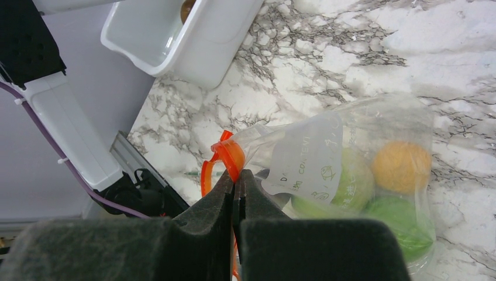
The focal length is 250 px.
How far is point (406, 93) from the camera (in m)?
0.331
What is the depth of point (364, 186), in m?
0.271
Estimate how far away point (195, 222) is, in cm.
7.3
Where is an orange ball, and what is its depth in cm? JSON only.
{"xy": [400, 169], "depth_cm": 28.3}
